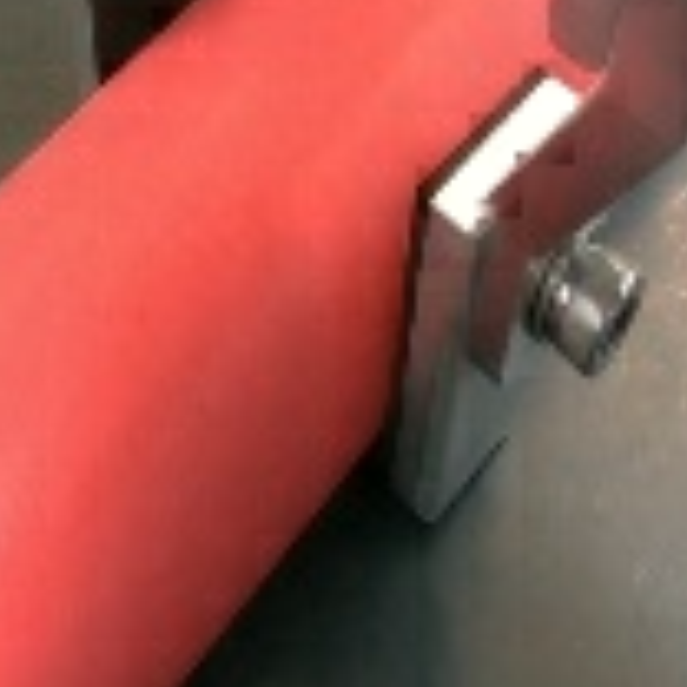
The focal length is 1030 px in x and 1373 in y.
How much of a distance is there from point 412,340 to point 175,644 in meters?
0.042

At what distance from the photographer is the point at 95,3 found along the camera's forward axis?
156 mm

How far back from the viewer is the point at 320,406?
13.2cm

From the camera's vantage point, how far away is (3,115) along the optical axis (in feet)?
0.586

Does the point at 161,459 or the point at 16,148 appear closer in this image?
the point at 161,459

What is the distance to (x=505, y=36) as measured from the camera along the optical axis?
0.497 feet

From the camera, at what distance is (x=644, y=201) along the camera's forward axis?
0.167m

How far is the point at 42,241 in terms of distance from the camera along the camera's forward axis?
0.124 meters

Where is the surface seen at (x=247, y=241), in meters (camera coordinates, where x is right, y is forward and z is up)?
(-0.012, 0.128, 0.009)

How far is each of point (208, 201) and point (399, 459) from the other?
0.035 metres

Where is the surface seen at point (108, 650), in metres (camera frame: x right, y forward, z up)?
(-0.027, 0.115, -0.027)

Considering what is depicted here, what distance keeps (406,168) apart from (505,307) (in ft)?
0.080

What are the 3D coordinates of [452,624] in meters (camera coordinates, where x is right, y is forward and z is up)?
(0.014, 0.132, -0.027)

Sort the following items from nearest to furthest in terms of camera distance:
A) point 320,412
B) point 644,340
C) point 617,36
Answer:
point 617,36, point 320,412, point 644,340

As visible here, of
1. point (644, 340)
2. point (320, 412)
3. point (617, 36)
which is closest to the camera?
point (617, 36)

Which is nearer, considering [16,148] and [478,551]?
[478,551]

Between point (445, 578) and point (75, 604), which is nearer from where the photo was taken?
point (75, 604)

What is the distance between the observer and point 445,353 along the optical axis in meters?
0.128

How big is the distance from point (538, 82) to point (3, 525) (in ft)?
0.236

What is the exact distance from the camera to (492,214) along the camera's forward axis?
0.386ft

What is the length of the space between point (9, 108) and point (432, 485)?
0.095 m

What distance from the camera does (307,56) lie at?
0.464 feet

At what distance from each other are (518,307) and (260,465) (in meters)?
0.034
